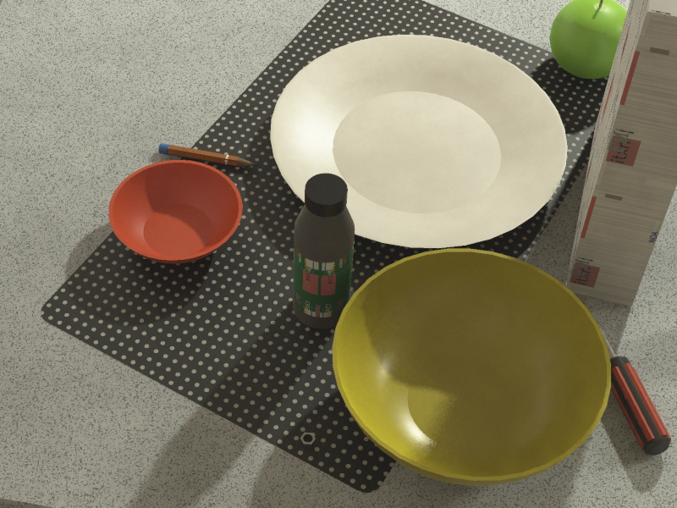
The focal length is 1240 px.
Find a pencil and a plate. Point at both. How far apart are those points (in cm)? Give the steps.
Pencil: at (204, 156), depth: about 106.0 cm
Plate: at (422, 139), depth: about 108.8 cm
Gap in the image plane: about 18.9 cm
Depth gap = 108.8 - 106.0 = 2.8 cm
Straight-line distance = sqrt(gap in the image plane^2 + depth gap^2) = sqrt(18.9^2 + 2.8^2) = 19.1 cm
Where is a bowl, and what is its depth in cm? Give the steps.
Pixel: (471, 366)
Edge pixels: (333, 367), (610, 367)
Span in pixels = 610 - 333 = 277 px
True span: about 19.5 cm
Distance from the camera = focal length * true span / span in pixels = 1240 * 19.5 / 277 = 87.3 cm
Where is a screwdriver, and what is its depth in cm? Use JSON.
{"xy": [636, 405], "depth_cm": 90.2}
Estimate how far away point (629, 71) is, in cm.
80.9
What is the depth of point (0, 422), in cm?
89.7
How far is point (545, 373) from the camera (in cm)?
92.3
